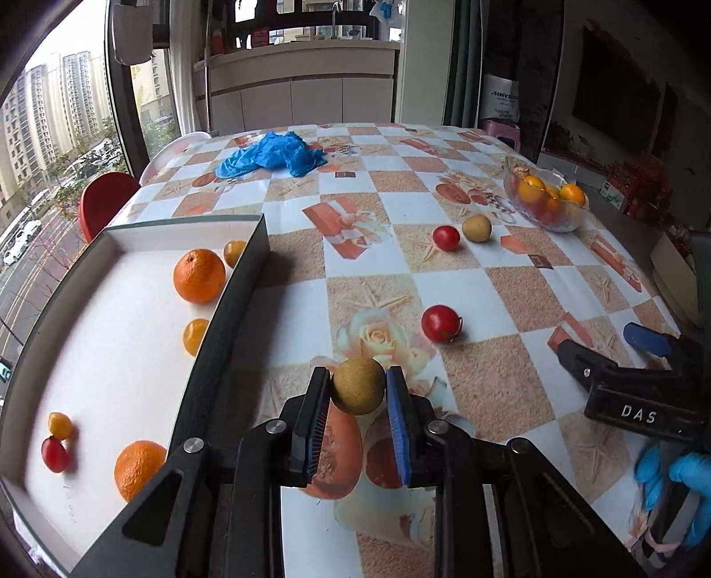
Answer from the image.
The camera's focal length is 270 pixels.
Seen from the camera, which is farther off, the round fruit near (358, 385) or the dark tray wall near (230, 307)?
the dark tray wall
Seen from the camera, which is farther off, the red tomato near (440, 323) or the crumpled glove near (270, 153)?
the crumpled glove
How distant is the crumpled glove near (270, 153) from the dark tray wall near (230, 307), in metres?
0.272 metres
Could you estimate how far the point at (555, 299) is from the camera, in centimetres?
19.1 centimetres
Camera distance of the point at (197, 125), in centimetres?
113.3 centimetres
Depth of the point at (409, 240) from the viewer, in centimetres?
23.1 centimetres
